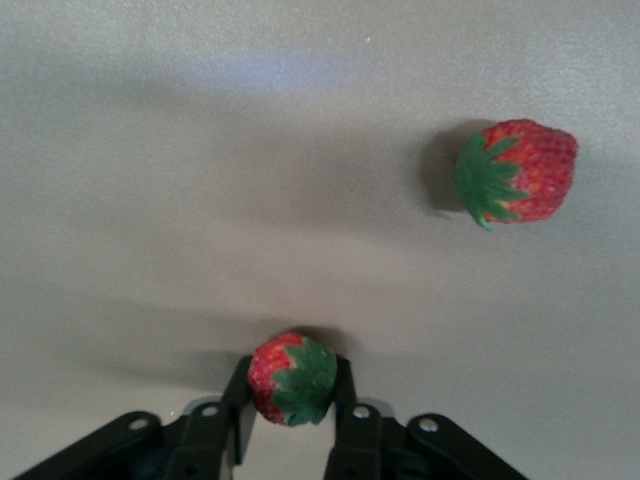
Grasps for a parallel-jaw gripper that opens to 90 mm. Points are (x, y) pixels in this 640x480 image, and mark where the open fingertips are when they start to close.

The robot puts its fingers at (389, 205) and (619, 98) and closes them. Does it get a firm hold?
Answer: Yes

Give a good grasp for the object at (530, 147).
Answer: [[455, 249], [543, 82]]

